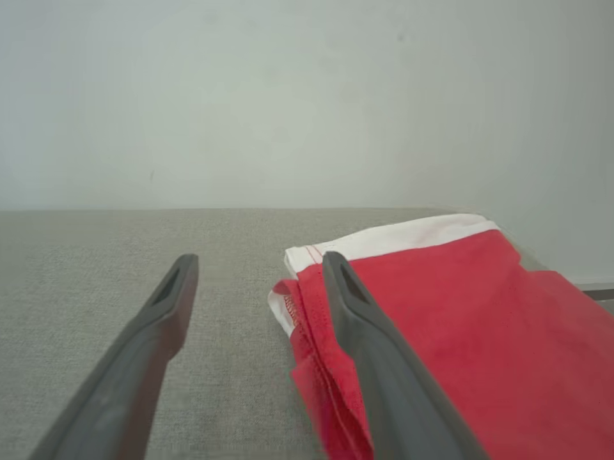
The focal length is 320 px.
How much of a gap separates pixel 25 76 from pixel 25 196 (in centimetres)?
19.3

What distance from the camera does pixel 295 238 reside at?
341 millimetres

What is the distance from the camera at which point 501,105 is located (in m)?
0.554

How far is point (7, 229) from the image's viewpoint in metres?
0.301

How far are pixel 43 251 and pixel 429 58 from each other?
563 mm

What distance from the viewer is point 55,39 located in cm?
40.7

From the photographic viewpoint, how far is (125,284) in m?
0.242

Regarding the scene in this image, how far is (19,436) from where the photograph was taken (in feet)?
0.448

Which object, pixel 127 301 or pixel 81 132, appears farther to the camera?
pixel 81 132

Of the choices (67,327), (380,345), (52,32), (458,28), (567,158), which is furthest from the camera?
(567,158)

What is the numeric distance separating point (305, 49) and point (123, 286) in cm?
41.1

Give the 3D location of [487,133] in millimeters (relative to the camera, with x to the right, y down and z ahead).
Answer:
(303, -162, 571)

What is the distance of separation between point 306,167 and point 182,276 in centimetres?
46.9

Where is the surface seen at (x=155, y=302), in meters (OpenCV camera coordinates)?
(-0.043, 0.020, 0.084)

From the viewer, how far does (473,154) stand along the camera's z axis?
1.918ft

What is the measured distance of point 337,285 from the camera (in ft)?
0.314

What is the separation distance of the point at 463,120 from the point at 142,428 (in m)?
0.614

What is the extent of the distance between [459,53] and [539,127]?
0.670 feet

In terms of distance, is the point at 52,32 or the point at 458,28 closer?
the point at 52,32

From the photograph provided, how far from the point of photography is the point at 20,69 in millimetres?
412

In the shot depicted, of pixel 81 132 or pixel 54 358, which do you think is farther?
pixel 81 132

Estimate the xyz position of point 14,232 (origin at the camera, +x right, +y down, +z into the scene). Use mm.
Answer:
(-311, 1, 297)

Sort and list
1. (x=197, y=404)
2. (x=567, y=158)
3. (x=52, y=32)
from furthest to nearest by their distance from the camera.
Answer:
1. (x=567, y=158)
2. (x=52, y=32)
3. (x=197, y=404)
